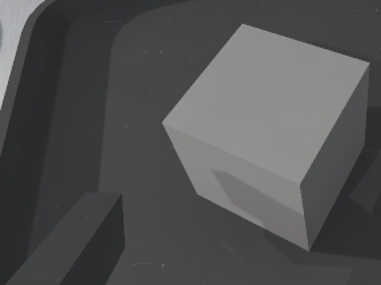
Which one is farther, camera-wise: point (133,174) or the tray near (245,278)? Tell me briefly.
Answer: My answer is point (133,174).
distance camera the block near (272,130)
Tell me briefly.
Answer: About 0.153 m from the camera.
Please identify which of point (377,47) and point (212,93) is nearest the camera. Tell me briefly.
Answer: Closer: point (212,93)
